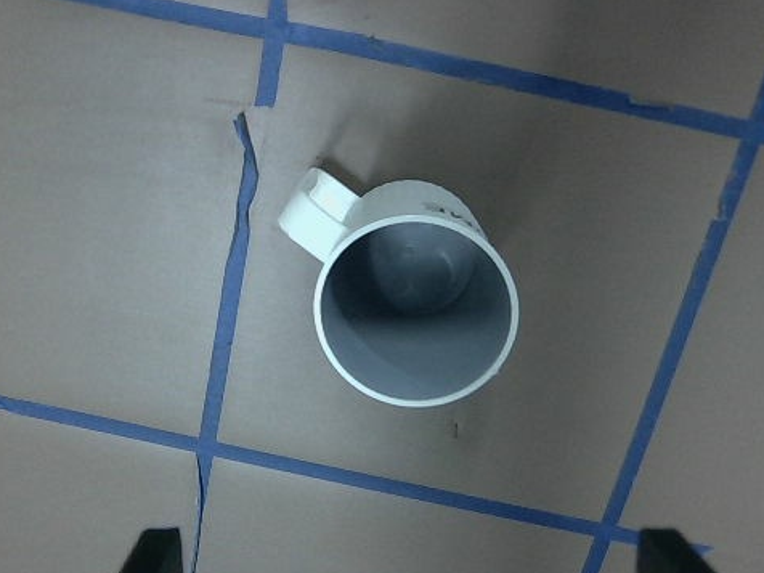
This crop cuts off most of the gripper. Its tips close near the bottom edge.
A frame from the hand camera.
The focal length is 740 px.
Distance the end effector must still advance to draw even with the cup at pixel (414, 296), in centimetres? Digits only. -> 24.3
Report the horizontal and vertical correction that brings the gripper in line with the cup at pixel (414, 296). In centimetres, please. -> 2.4 right, 2.3 up
